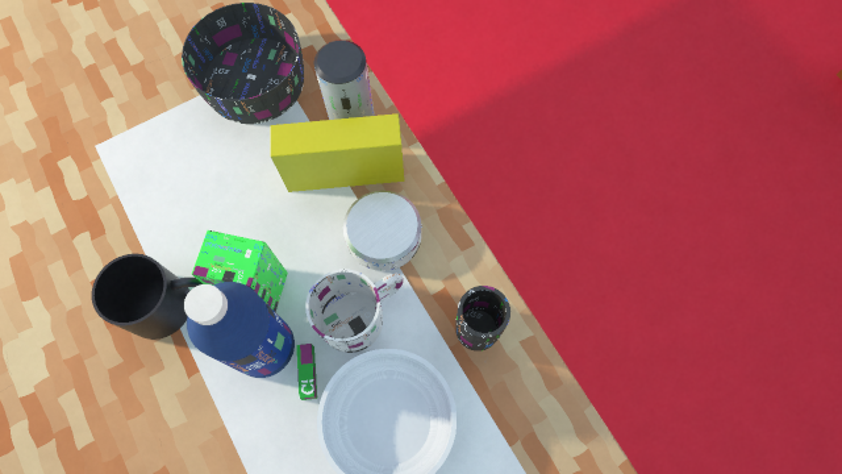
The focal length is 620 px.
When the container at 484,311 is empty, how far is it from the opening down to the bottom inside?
7.8 centimetres.
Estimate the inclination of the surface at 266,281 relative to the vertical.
0 degrees.
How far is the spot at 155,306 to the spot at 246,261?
10.5 centimetres.
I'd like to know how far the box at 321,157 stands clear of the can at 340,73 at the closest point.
1.6 centimetres.
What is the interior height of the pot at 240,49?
5.7 centimetres.
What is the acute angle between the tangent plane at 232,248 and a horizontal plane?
0 degrees.
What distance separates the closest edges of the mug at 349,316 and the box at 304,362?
1.2 centimetres.
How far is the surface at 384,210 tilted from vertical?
90 degrees.
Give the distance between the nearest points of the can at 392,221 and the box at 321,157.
2.3 centimetres.
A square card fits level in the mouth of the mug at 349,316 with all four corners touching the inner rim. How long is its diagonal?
6.6 centimetres.
